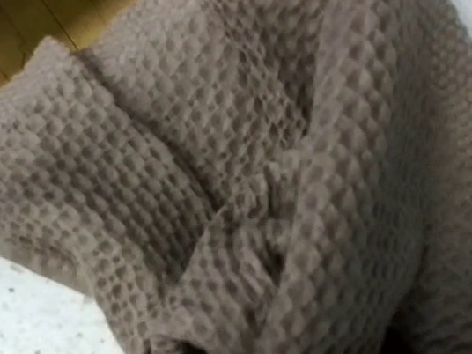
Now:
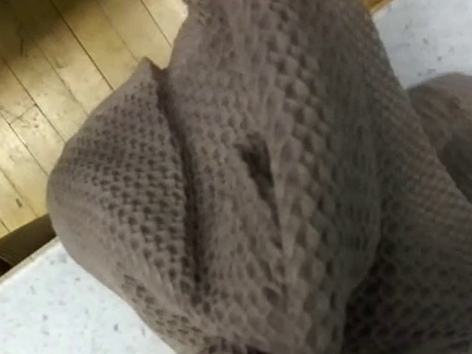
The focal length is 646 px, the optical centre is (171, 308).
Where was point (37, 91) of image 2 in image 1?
hidden
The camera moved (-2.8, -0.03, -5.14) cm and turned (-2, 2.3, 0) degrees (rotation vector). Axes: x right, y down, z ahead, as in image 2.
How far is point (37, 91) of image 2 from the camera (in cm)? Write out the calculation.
Same point in image 1: hidden, so can't triangulate
Depth ≈ 101.1 cm
